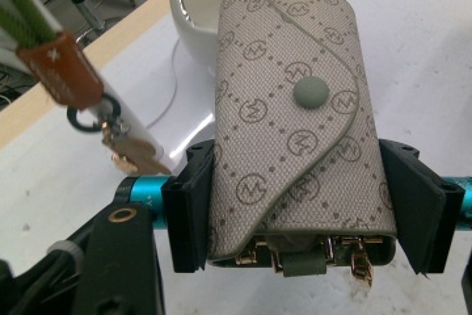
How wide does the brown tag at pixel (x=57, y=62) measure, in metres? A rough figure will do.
0.02 meters.
